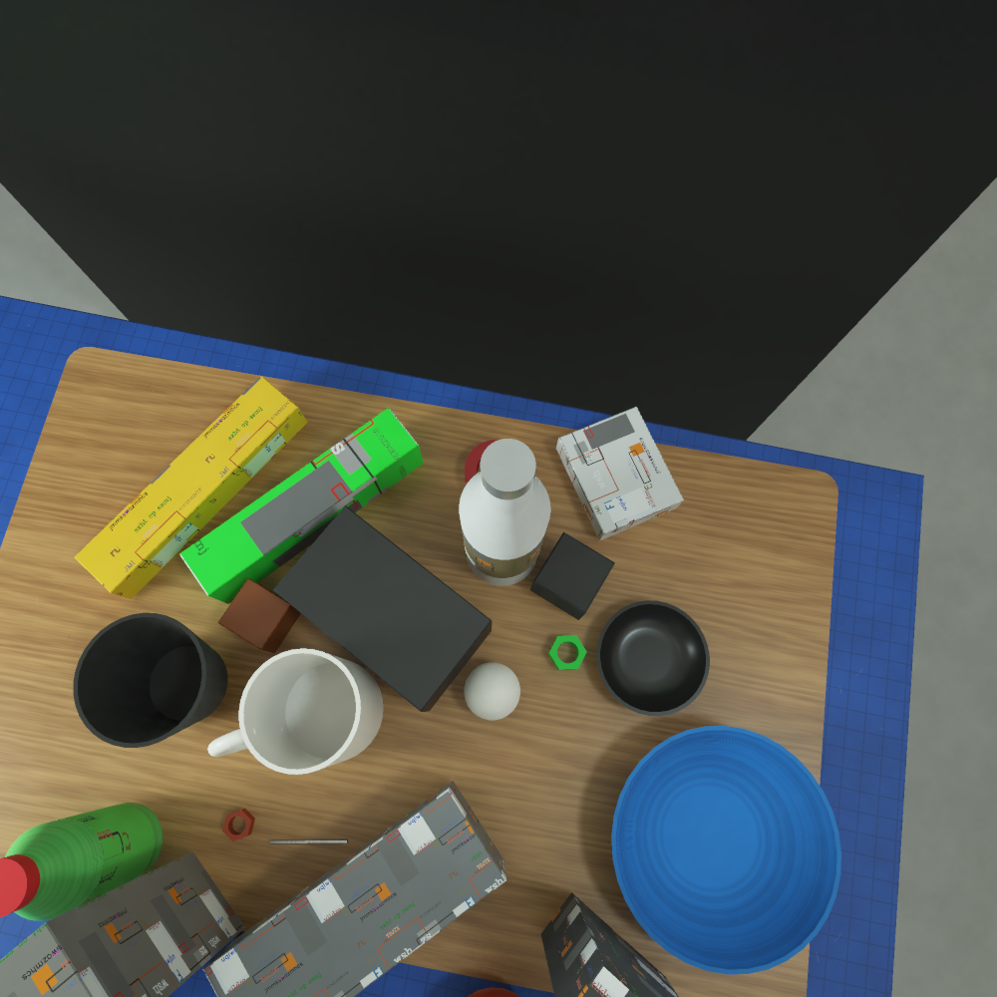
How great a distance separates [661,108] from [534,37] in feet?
0.406

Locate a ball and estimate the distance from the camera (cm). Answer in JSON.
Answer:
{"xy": [492, 691], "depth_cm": 56.6}

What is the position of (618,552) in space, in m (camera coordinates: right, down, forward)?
(0.099, 0.045, 0.638)

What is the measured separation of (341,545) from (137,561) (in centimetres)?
17.0

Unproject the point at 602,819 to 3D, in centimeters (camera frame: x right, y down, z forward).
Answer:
(7.9, 24.3, 58.4)

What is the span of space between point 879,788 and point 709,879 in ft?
0.495

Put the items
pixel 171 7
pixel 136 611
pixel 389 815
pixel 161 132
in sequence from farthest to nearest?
pixel 161 132, pixel 171 7, pixel 136 611, pixel 389 815

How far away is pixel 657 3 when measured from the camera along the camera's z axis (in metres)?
0.569

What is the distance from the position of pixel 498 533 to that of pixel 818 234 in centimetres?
52.3

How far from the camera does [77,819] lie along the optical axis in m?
0.500

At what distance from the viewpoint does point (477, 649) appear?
2.013ft

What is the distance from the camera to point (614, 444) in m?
0.633

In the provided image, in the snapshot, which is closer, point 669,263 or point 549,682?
point 549,682

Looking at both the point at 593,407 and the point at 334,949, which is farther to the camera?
the point at 593,407

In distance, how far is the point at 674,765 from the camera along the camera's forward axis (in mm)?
580

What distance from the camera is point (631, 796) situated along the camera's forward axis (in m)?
0.561

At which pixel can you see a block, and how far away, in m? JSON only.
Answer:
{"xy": [571, 576], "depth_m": 0.586}

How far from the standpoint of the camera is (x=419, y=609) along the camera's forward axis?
0.547 meters

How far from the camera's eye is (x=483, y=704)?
1.862 ft
